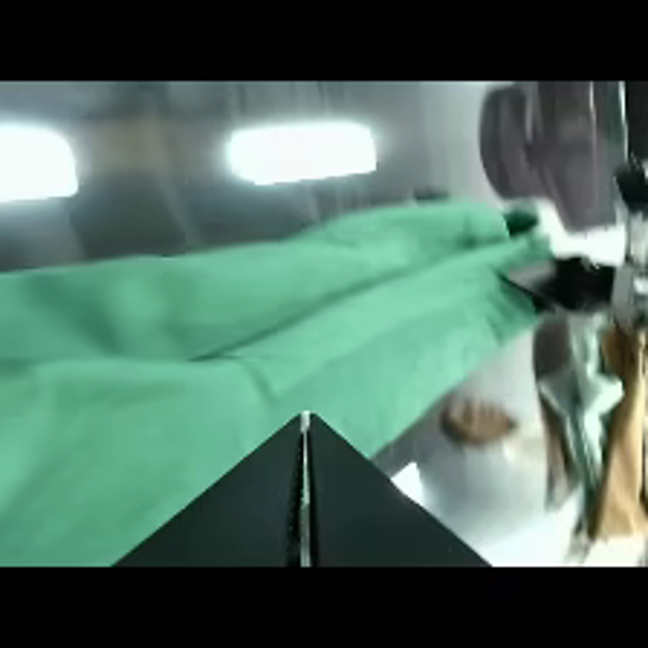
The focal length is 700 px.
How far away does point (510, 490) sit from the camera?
76.4cm

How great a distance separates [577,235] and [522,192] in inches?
7.26

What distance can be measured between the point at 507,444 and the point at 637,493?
32.2 cm

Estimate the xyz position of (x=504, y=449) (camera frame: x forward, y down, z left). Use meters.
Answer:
(0.747, 0.123, -0.218)

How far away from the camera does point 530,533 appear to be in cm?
81.5

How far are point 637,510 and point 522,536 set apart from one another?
0.857 feet

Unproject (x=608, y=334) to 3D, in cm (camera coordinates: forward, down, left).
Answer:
(93.7, -0.2, -41.4)

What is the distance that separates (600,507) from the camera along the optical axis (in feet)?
3.091

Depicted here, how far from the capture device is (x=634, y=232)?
115.0cm

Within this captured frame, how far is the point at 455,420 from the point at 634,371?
1.223 ft

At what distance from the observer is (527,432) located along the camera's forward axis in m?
0.801

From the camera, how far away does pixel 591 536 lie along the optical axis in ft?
3.139

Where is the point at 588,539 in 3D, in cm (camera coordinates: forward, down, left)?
(95.9, 28.3, -39.6)

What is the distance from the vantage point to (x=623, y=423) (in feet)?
3.010

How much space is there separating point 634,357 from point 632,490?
0.610 feet

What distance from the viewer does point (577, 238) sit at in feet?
3.192

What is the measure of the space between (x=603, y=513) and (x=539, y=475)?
0.175 meters

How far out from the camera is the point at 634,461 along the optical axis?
0.928m

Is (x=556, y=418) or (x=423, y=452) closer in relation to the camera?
(x=423, y=452)
